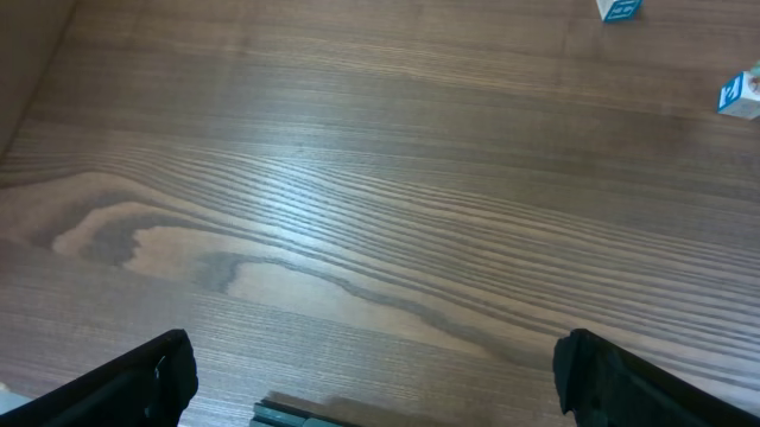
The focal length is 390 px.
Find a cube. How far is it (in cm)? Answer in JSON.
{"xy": [740, 93], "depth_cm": 34.9}
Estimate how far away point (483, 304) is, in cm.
35.9
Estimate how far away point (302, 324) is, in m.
0.375
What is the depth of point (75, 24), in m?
0.512
